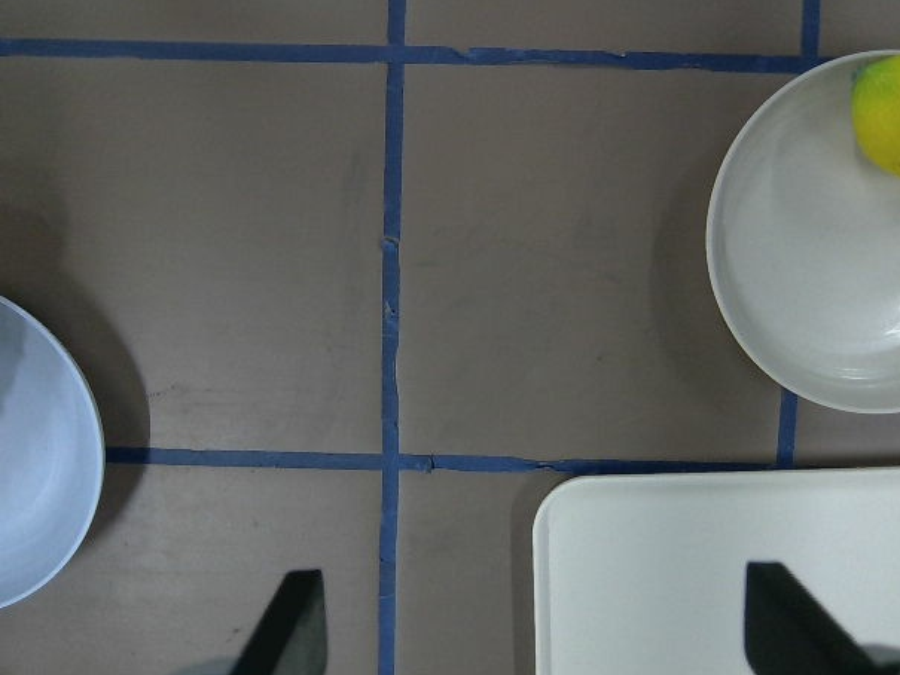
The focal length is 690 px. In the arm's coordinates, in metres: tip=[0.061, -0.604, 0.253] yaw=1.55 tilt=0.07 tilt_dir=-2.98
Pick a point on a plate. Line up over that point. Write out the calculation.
Plate: pixel (830, 249)
Where the gripper would land: (506, 415)
Offset right in the picture: about 0.192 m
Offset up in the picture: about 0.097 m
Picture right, in the arm's axes = (cos(yaw), sin(yaw)) = (cos(1.55), sin(1.55)) = (0.021, 1.000)
Picture up, in the arm's axes = (-sin(yaw), cos(yaw)) = (-1.000, 0.021)
Move = offset right * picture right + offset up * picture up = 0.192 * (0.021, 1.000) + 0.097 * (-1.000, 0.021) = (-0.093, 0.194) m
New position = tip + move = (0.061, -0.604) + (-0.093, 0.194) = (-0.032, -0.410) m
Length of the move = sqrt((-0.093)^2 + 0.194^2) = 0.215 m
Already lined up (within 0.02 m)? 0.215 >= 0.02, so no
